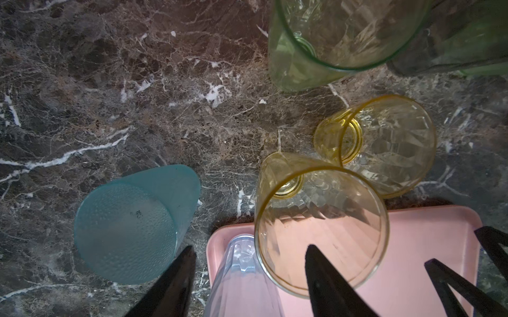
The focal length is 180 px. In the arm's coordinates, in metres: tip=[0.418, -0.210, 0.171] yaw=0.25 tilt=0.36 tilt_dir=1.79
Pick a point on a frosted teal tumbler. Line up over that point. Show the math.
Frosted teal tumbler: pixel (133, 219)
Going straight down, the gripper lands at: (245, 180)
Offset right in the image ≈ -0.086 m
Offset up in the image ≈ 0.000 m
Image right, in the arm's axes = (cos(yaw), sin(yaw)) = (cos(0.25), sin(0.25)) = (0.969, 0.247)
Image up, in the arm's axes = (-sin(yaw), cos(yaw)) = (-0.247, 0.969)
Move = offset right × image right + offset up × image up = -0.086 × (0.969, 0.247) + 0.000 × (-0.247, 0.969) = (-0.083, -0.021) m
New position = tip + move = (0.418, -0.210) + (-0.083, -0.021) = (0.335, -0.231) m
Length of the move = √((-0.083)² + (-0.021)²) = 0.086 m
Lined up before moving (within 0.02 m)? 0.086 ≥ 0.02, so no
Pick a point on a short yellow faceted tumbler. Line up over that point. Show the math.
Short yellow faceted tumbler: pixel (366, 132)
Going straight down, the gripper lands at: (245, 180)
Offset right in the image ≈ 0.162 m
Offset up in the image ≈ 0.061 m
Image right, in the arm's axes = (cos(yaw), sin(yaw)) = (cos(0.25), sin(0.25)) = (0.969, 0.247)
Image up, in the arm's axes = (-sin(yaw), cos(yaw)) = (-0.247, 0.969)
Move = offset right × image right + offset up × image up = 0.162 × (0.969, 0.247) + 0.061 × (-0.247, 0.969) = (0.142, 0.099) m
New position = tip + move = (0.418, -0.210) + (0.142, 0.099) = (0.560, -0.111) m
Length of the move = √(0.142² + 0.099²) = 0.173 m
Lined up before moving (within 0.02 m)? 0.173 ≥ 0.02, so no
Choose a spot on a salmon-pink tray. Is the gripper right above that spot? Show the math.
Salmon-pink tray: pixel (431, 232)
Going straight down, the gripper lands at: (245, 180)
Offset right in the image ≈ 0.266 m
Offset up in the image ≈ -0.073 m
Image right, in the arm's axes = (cos(yaw), sin(yaw)) = (cos(0.25), sin(0.25)) = (0.969, 0.247)
Image up, in the arm's axes = (-sin(yaw), cos(yaw)) = (-0.247, 0.969)
Move = offset right × image right + offset up × image up = 0.266 × (0.969, 0.247) + (-0.073) × (-0.247, 0.969) = (0.276, -0.005) m
New position = tip + move = (0.418, -0.210) + (0.276, -0.005) = (0.694, -0.215) m
Length of the move = √(0.276² + (-0.005)²) = 0.276 m
Lined up (within 0.02 m)? 0.276 ≥ 0.02, so no
